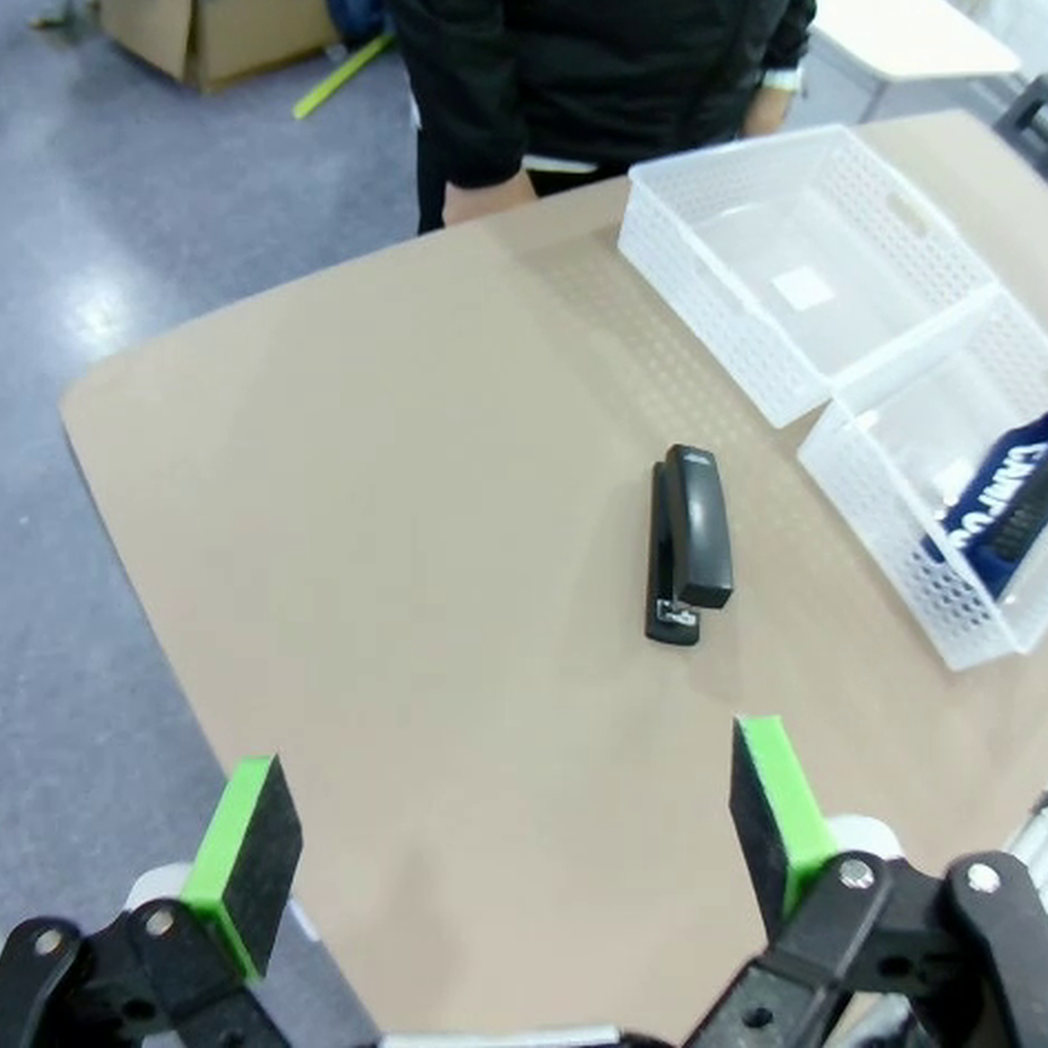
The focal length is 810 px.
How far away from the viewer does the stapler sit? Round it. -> about 0.43 m
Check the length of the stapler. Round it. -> about 0.12 m
